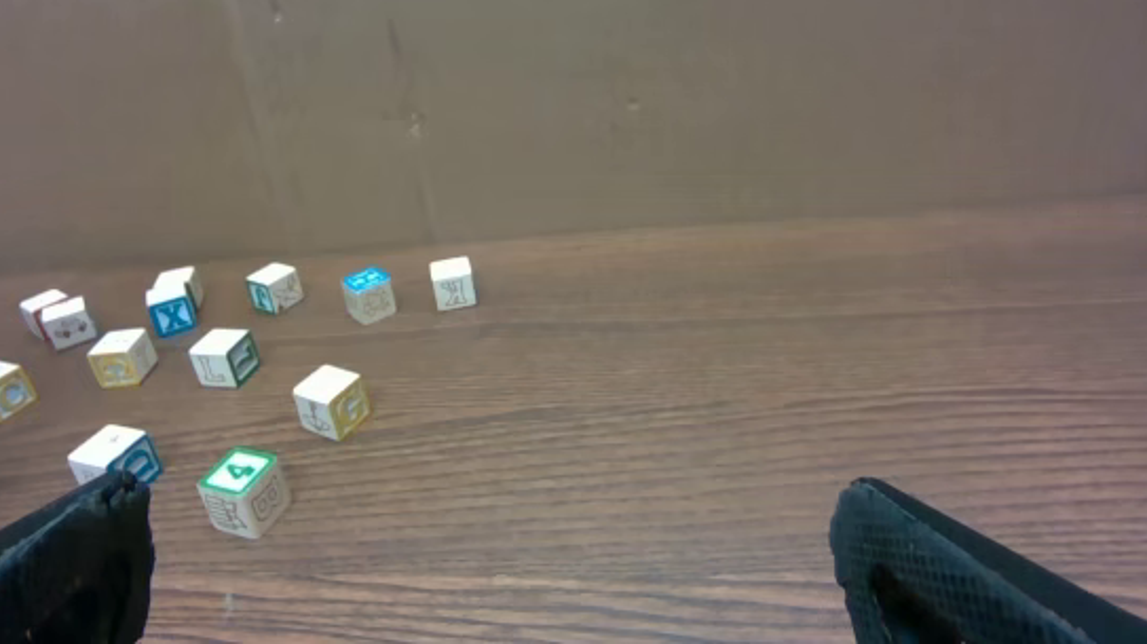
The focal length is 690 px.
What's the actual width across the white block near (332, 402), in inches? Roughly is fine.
2
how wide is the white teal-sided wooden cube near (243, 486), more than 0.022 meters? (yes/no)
Yes
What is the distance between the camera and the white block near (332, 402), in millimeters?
394
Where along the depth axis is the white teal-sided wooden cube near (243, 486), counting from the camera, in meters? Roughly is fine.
0.33
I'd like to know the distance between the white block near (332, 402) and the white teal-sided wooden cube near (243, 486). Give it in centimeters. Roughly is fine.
7
